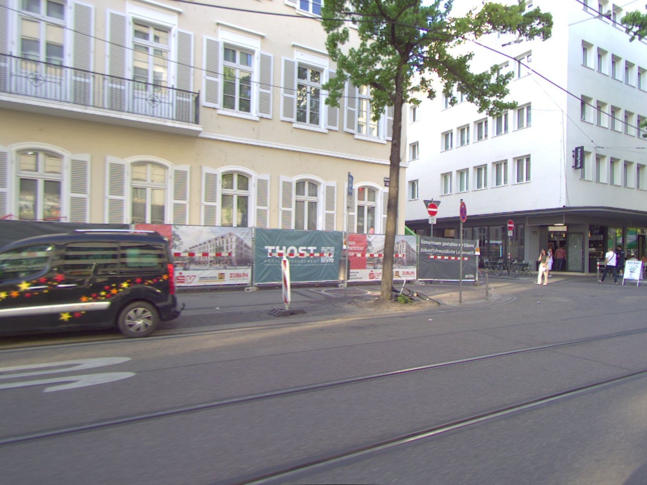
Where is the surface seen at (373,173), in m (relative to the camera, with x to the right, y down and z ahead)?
(2.06, -2.72, 16.19)

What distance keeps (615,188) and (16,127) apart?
3018 cm

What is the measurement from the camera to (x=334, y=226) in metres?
15.4

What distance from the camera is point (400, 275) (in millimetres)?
16042

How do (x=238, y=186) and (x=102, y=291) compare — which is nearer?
(x=102, y=291)

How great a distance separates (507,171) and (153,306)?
24.1 m

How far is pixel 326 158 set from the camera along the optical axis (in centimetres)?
1517

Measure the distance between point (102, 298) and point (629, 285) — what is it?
19.5 m

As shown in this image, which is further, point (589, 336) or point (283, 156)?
point (283, 156)

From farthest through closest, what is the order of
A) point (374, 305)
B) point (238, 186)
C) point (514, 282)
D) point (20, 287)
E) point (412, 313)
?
point (514, 282) > point (238, 186) > point (374, 305) > point (412, 313) > point (20, 287)

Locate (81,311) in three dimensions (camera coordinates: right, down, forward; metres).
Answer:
(-3.94, 1.08, 6.64)

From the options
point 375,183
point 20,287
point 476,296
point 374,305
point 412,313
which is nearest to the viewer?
point 20,287

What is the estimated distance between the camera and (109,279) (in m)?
6.93

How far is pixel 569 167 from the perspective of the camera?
884 inches

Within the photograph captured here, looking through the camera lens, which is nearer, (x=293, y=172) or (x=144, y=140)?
(x=144, y=140)

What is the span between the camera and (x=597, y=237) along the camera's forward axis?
26.6 metres

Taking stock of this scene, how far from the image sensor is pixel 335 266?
1471 cm

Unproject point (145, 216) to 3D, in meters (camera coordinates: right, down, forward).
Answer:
(-5.44, -0.76, 12.46)

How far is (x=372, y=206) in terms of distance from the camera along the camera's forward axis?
53.8ft

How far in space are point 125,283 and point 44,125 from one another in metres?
6.97

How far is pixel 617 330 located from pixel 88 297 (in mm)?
9624

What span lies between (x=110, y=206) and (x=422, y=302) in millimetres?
9313

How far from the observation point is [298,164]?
1460 cm
